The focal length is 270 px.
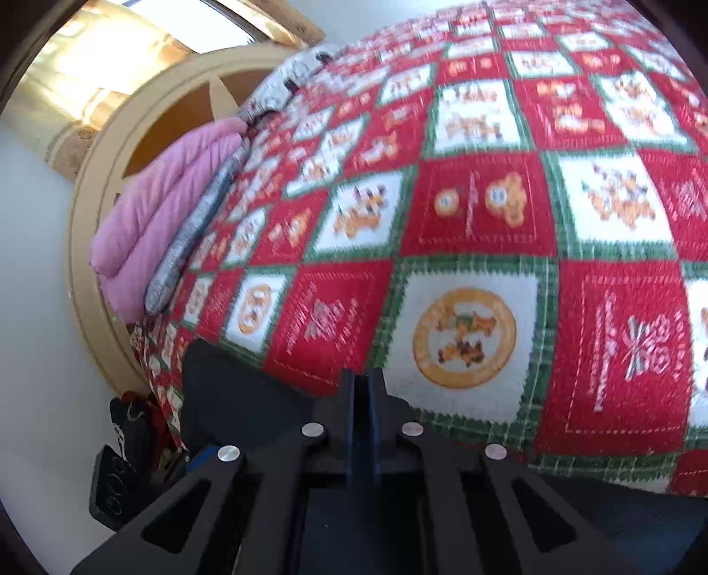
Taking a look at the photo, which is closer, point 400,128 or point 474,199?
point 474,199

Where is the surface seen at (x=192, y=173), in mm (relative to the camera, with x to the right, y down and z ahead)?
(-386, -305, 494)

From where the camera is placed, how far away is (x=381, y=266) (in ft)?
0.572

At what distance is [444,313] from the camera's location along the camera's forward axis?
0.137m

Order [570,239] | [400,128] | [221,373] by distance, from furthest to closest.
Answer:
[400,128], [221,373], [570,239]

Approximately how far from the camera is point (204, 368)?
0.211 metres

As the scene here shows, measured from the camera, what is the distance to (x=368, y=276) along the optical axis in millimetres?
177

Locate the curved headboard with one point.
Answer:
(83, 248)

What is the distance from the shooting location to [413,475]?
62 mm

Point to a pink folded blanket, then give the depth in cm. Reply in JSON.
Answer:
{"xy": [164, 208], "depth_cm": 46.0}

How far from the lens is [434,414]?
0.119 metres

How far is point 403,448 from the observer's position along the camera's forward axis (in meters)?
0.071

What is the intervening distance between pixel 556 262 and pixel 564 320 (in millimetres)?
32

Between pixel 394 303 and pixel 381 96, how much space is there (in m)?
0.330

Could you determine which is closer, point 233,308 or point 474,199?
point 474,199

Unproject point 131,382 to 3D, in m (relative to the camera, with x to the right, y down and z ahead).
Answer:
(-0.813, 0.280, 0.692)

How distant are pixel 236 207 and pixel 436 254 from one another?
0.413 metres

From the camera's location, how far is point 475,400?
111 millimetres

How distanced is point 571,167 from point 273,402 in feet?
0.802
